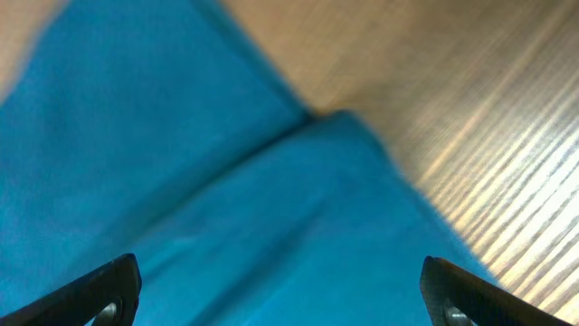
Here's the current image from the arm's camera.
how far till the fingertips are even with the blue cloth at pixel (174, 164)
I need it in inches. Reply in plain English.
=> In the gripper's forward direction, the gap from the tips to the blue cloth measures 4.8 inches.
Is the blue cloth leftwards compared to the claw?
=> Yes.
